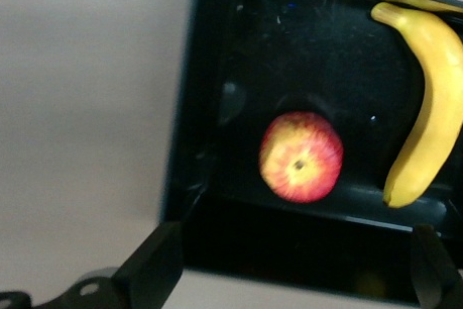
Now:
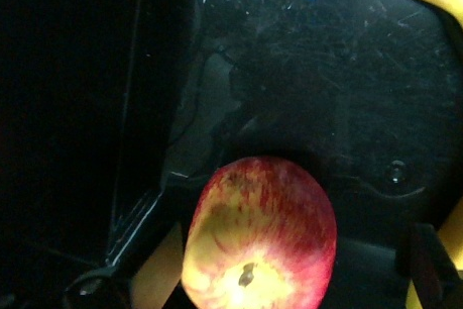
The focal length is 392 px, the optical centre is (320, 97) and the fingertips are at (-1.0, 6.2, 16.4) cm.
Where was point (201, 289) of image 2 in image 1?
[277, 172]
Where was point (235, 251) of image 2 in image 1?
[294, 151]
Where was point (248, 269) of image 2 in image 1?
[300, 161]
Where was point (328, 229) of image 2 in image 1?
[338, 142]
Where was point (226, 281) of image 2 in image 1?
[289, 167]
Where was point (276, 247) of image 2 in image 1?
[314, 148]
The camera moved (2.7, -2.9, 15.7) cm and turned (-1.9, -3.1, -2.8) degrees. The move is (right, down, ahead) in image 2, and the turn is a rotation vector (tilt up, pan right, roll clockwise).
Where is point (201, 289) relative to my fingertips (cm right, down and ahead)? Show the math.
Match in image 1: (277, 172)
Lens distortion: small
With the camera's turn undone = (277, 172) rotated by (1.9, 3.1, 2.8) degrees = (295, 157)
Shift in y = 157 − 289 = -132 px
Pixels from centre = 157 − 97 = 60 px
Depth = (focal length × move down − pixels from centre × move ahead) ÷ shift = (392 × (-2.9) − 60 × 15.7) ÷ (-132) = (-1136.8 − 942) ÷ (-132) = -2078.8 ÷ (-132) = 15.7 cm
Right of the camera = (x − centre x) × depth ÷ focal length = (201 − 320) × 15.7 ÷ 392 = -4.8 cm
Down from the camera = (y − centre y) × depth ÷ focal length = (289 − 97) × 15.7 ÷ 392 = 7.7 cm
From the fingertips = (right, down, depth) − fingertips = (-4.8, 7.7, 15.7) − (-1.0, 6.2, 16.4) = (-3.8, 1.5, -0.7) cm
Would the fingertips close on that exact spot? maybe
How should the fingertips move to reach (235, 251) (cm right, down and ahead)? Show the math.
Match in image 1: (294, 151)
Lens distortion: small
With the camera's turn undone = (294, 151) rotated by (1.9, 3.1, 2.8) degrees = (313, 137)
Shift in y = 137 − 251 = -114 px
Pixels from centre = 137 − 97 = 40 px
Depth = (focal length × move down − pixels from centre × move ahead) ÷ shift = (392 × (-2.9) − 40 × 15.7) ÷ (-114) = (-1136.8 − 628) ÷ (-114) = -1764.8 ÷ (-114) = 15.5 cm
Right of the camera = (x − centre x) × depth ÷ focal length = (235 − 320) × 15.5 ÷ 392 = -3.4 cm
Down from the camera = (y − centre y) × depth ÷ focal length = (251 − 97) × 15.5 ÷ 392 = 6.1 cm
From the fingertips = (right, down, depth) − fingertips = (-3.4, 6.1, 15.5) − (-1.0, 6.2, 16.4) = (-2.4, -0.1, -0.9) cm
Would the fingertips close on that exact spot? maybe
